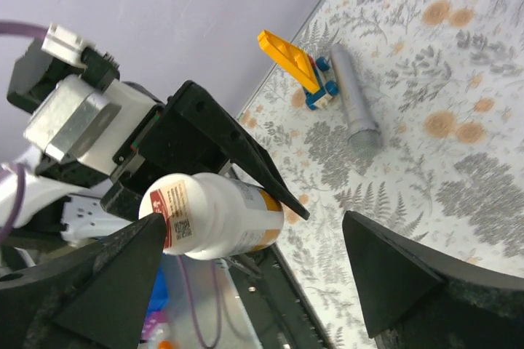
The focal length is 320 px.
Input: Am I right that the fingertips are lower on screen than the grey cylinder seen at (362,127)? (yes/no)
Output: Yes.
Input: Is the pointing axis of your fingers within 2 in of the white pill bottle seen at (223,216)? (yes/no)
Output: yes
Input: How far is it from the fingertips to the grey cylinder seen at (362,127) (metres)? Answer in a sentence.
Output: Measured from the fingertips, the grey cylinder seen at (362,127) is 0.378 m away.
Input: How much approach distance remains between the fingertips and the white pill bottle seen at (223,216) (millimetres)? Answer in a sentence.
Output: The along-axis distance from the fingertips to the white pill bottle seen at (223,216) works out to 6 mm.
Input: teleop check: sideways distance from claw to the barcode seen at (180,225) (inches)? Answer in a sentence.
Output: Measured left/right from the fingertips, the barcode seen at (180,225) sits 1.4 in to the left.
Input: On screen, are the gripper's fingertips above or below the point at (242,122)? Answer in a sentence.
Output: The gripper's fingertips appear below the point at (242,122) in the camera image.
